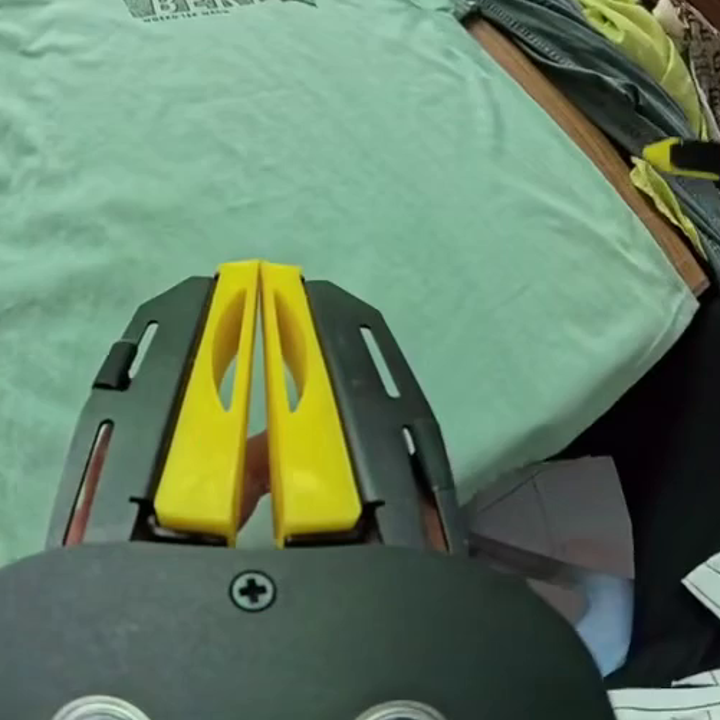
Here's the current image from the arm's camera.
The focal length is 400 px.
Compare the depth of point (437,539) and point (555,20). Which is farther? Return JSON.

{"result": "point (555,20)"}

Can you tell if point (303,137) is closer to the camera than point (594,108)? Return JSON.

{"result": true}

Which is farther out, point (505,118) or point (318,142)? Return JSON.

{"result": "point (505,118)"}

